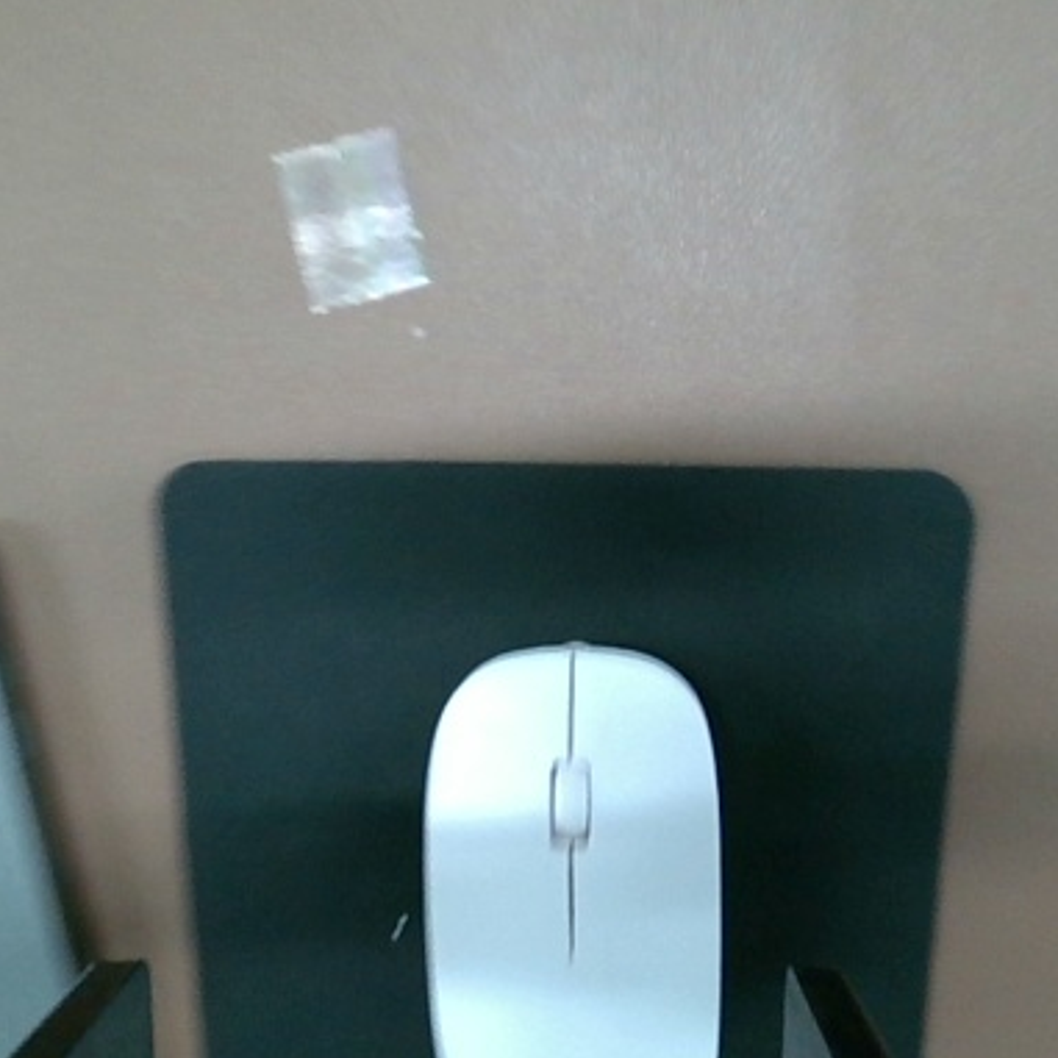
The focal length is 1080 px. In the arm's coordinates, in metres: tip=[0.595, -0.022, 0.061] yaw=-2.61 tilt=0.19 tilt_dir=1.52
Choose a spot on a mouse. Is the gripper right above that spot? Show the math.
Mouse: at (573, 889)
Going straight down, the gripper lands at: (516, 825)
Offset right in the image ≈ 0.012 m
Offset up in the image ≈ -0.014 m
Image right, in the arm's axes = (cos(yaw), sin(yaw)) = (cos(-2.61), sin(-2.61)) = (-0.862, -0.507)
Image up, in the arm's axes = (-sin(yaw), cos(yaw)) = (0.507, -0.862)
Move = offset right × image right + offset up × image up = 0.012 × (-0.862, -0.507) + (-0.014) × (0.507, -0.862) = (-0.017, 0.006) m
New position = tip + move = (0.595, -0.022) + (-0.017, 0.006) = (0.578, -0.016) m
Distance to move = √((-0.017)² + 0.006²) = 0.018 m
Lined up (within 0.02 m)? 0.018 < 0.02, so yes
